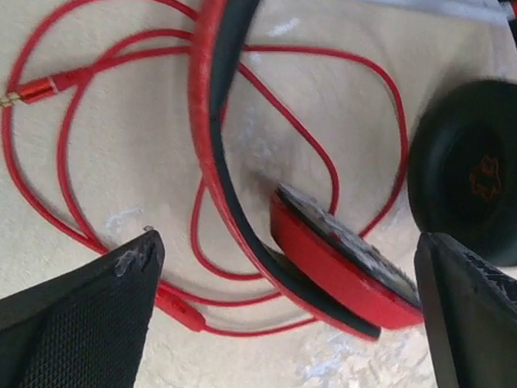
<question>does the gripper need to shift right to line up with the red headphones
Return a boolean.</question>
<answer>true</answer>
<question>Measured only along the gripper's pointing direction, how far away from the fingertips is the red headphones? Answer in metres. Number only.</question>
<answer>0.069</answer>
